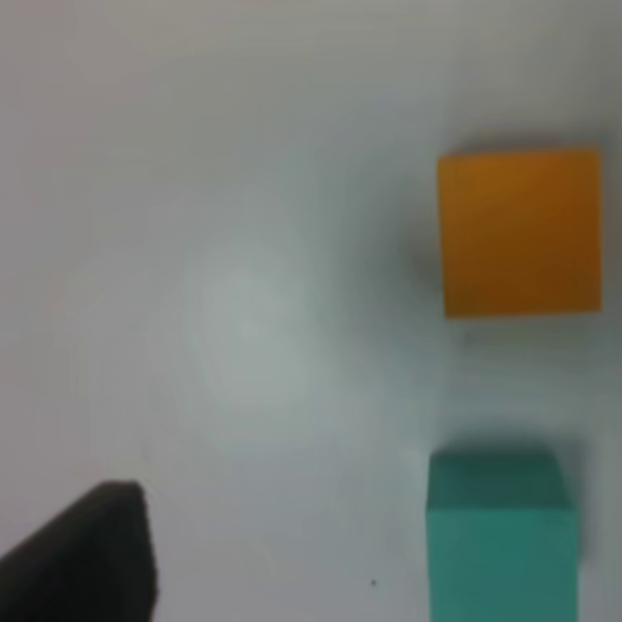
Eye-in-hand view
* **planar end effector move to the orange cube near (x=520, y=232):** 3.1 cm right / 1.6 cm up
